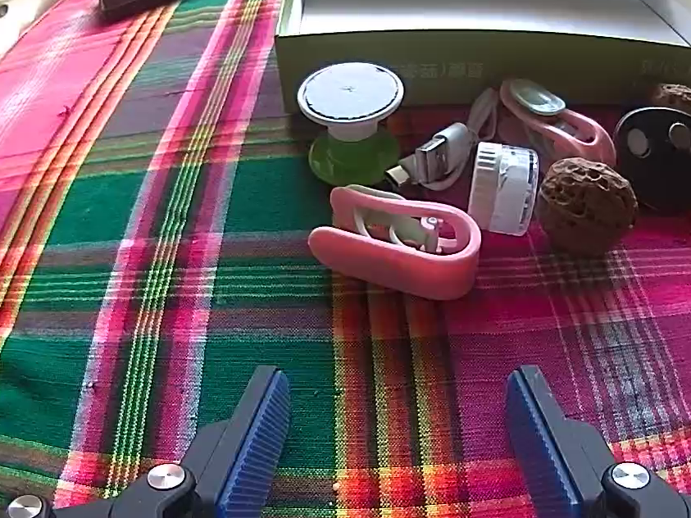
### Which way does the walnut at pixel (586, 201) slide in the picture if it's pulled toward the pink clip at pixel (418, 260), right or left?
left

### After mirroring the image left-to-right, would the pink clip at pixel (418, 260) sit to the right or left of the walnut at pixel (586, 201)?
right

